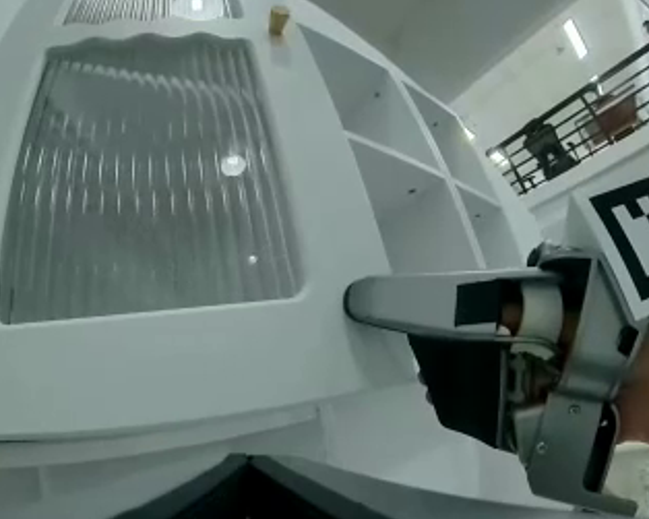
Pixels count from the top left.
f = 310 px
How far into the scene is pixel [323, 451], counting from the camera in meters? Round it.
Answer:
0.23 m.
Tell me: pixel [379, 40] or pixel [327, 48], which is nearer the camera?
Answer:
Pixel [327, 48].
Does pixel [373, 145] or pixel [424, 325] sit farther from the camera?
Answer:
Pixel [373, 145].
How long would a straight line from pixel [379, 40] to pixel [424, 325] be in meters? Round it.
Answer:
5.41 m.
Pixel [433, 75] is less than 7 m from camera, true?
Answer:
Yes.
